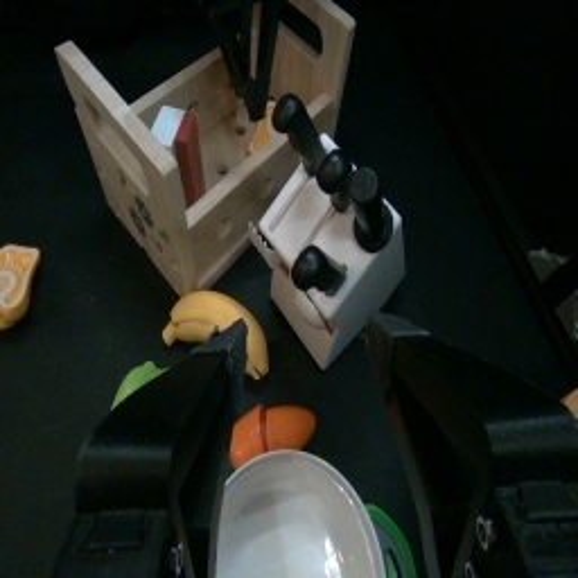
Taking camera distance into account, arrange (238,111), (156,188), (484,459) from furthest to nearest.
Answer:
(238,111) > (156,188) > (484,459)

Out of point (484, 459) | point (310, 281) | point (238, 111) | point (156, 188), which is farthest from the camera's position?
point (238, 111)

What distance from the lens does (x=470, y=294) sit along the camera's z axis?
1.163 ft

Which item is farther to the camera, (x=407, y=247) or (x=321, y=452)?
(x=407, y=247)

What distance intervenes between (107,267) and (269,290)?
15.2cm

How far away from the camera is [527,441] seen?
0.232 ft

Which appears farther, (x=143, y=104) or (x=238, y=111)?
(x=238, y=111)

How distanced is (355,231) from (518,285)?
0.824 ft

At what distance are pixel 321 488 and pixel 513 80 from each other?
0.372m

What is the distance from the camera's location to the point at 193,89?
35.4cm

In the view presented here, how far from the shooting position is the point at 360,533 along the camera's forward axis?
22.4cm

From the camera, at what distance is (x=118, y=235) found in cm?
34.5

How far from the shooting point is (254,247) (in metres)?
0.352

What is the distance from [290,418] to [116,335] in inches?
6.23

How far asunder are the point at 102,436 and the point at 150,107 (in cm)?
29.6

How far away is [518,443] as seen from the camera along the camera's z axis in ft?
0.231

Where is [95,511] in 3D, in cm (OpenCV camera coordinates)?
(-3.9, 3.3, 7.0)

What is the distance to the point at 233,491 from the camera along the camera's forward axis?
0.732 feet

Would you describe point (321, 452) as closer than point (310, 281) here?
No

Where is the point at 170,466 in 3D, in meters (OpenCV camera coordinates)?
(-0.024, 0.026, 0.071)

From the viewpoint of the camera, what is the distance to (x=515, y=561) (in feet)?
0.210

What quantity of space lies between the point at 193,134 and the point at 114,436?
26.7 cm

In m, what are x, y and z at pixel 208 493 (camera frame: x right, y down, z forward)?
(-0.024, 0.045, 0.105)
